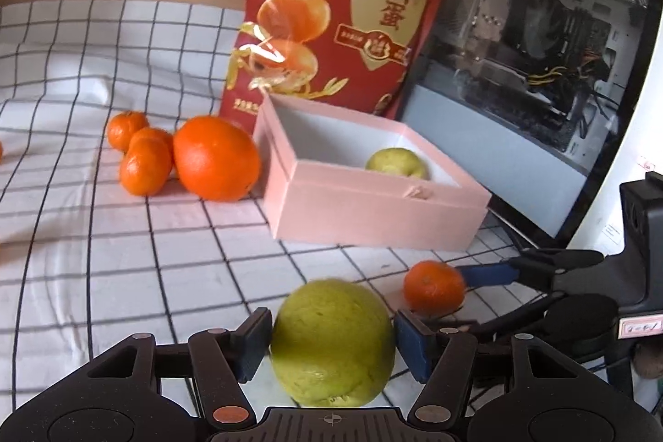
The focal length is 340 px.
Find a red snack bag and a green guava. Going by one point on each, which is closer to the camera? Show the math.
Red snack bag: at (344, 17), depth ≈ 37.3 cm
Green guava: at (333, 342), depth ≈ 11.6 cm
Comparison: 11.6 < 37.3
Closer: green guava
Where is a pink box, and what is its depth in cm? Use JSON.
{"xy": [376, 214], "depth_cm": 27.9}
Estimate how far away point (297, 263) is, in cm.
24.9
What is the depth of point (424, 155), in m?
0.411
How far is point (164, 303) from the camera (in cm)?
18.1
